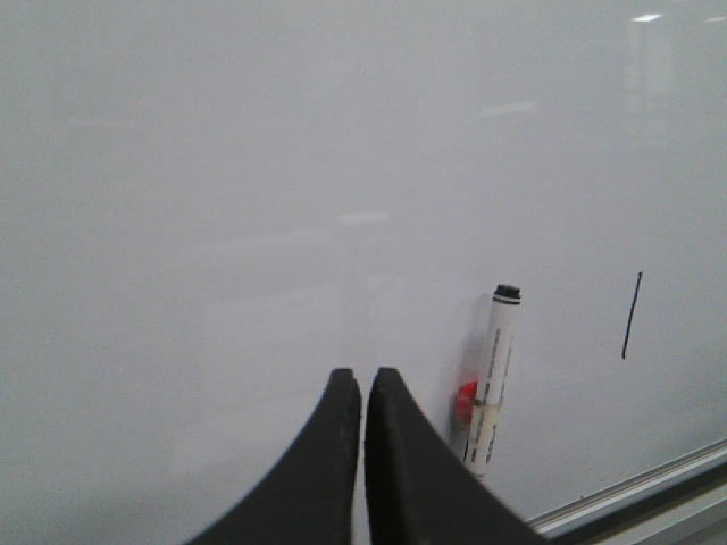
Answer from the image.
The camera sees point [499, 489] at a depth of 14.4 in.
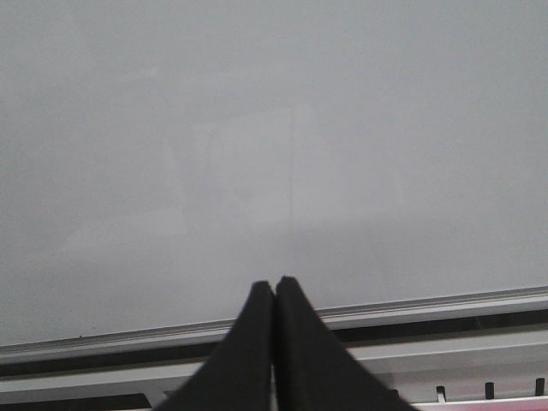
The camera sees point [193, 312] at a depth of 14.2 in.
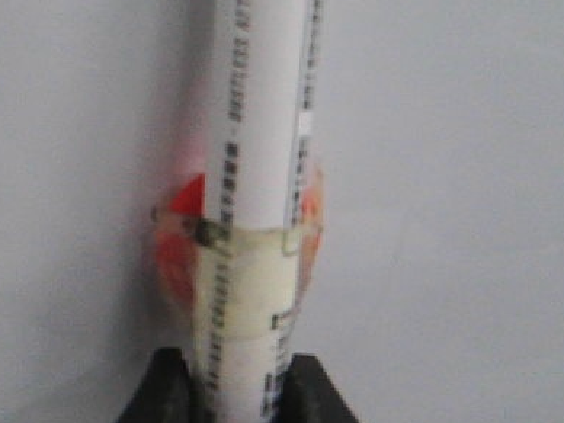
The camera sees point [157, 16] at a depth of 4.6 in.
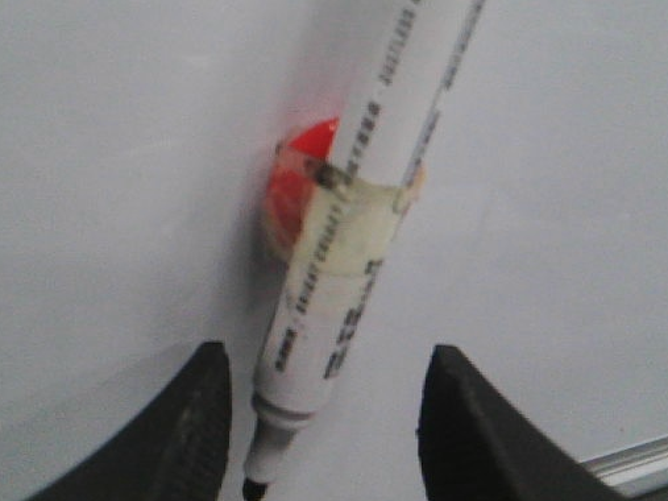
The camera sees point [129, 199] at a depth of 4.8 in.
